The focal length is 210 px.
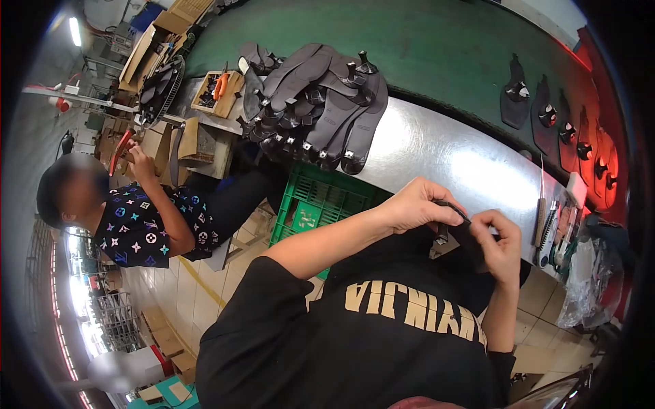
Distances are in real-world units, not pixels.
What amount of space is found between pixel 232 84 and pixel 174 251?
55.4 cm

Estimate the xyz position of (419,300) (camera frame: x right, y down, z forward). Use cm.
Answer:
(12.1, 11.9, 22.3)

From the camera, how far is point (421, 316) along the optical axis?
0.205 meters

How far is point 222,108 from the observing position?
55.2cm

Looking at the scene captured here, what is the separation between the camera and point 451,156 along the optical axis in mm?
347

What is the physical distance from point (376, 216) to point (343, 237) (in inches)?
2.19

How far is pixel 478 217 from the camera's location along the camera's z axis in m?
0.238

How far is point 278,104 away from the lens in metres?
0.408

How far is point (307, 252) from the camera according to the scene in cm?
31.2

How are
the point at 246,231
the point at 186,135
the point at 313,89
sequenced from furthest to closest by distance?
the point at 246,231
the point at 186,135
the point at 313,89

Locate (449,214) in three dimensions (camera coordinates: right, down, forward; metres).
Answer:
(0.164, 0.012, 0.236)

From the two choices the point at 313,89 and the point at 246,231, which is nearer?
the point at 313,89

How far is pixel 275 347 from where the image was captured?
0.504ft

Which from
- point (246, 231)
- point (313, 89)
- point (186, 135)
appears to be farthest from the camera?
point (246, 231)

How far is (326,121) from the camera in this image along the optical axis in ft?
1.352

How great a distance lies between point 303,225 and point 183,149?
0.541 meters

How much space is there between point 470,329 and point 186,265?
9.159 feet

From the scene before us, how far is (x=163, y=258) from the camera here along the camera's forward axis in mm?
478

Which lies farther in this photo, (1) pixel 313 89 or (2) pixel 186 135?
(2) pixel 186 135

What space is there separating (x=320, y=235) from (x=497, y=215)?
0.262 m

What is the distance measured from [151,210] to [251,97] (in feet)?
1.648

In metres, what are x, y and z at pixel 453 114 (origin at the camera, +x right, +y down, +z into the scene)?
(0.278, -0.194, 0.352)
